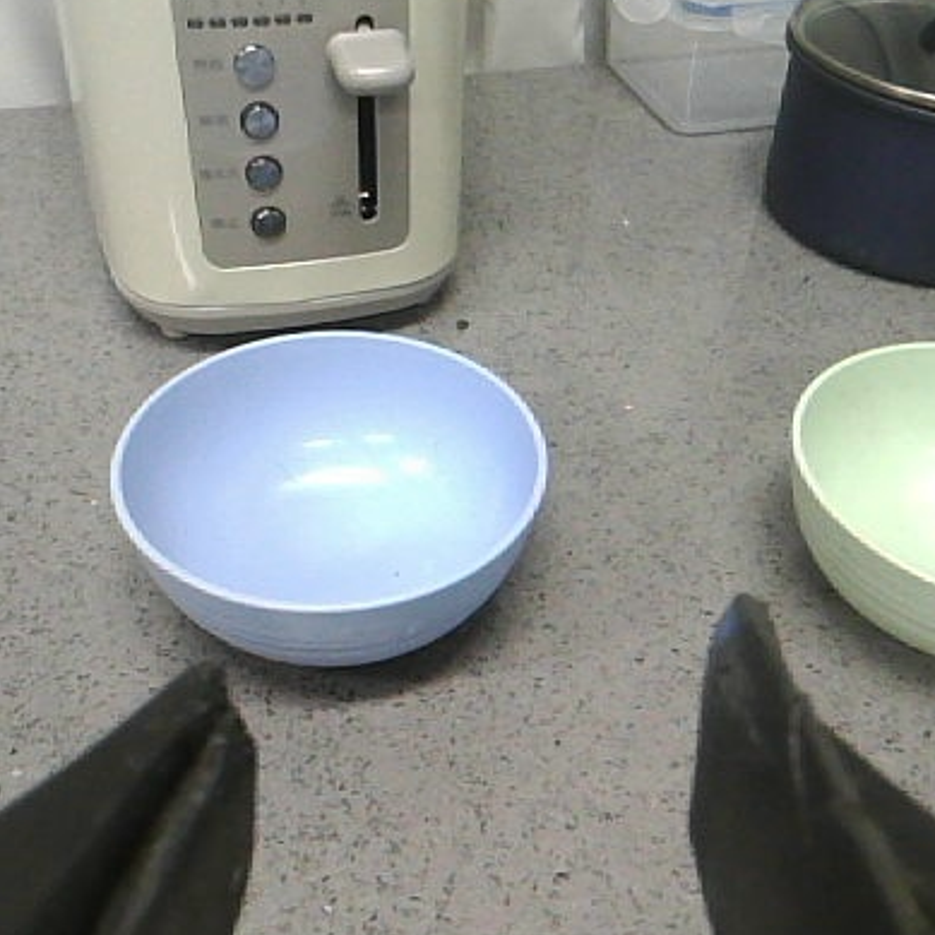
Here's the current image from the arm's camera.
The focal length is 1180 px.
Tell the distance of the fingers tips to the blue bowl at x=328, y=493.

Approx. 0.310 metres.

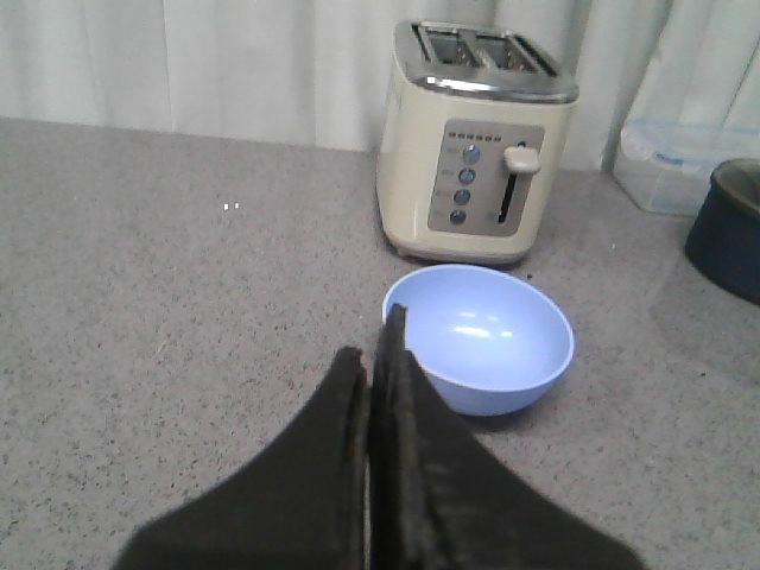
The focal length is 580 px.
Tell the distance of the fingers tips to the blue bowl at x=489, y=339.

Approx. 0.352 metres.

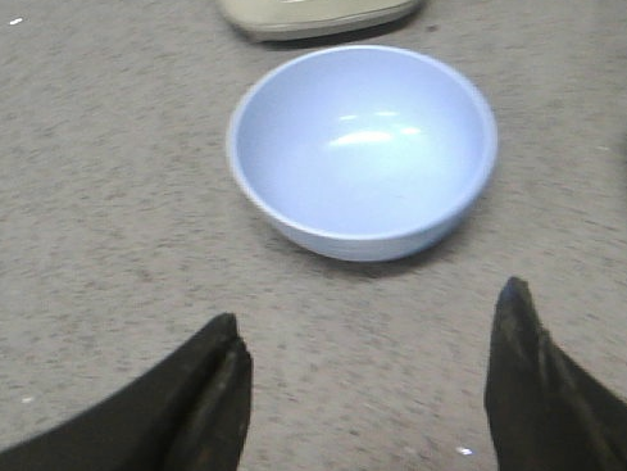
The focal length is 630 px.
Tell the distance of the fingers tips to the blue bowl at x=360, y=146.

Approx. 0.265 metres.

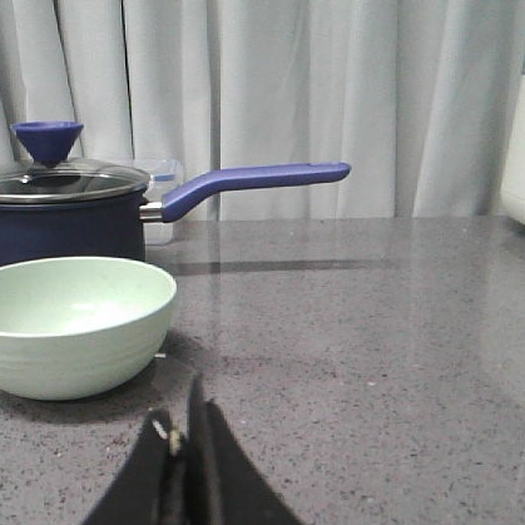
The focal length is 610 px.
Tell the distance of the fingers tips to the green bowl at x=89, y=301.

Approx. 0.308 metres.

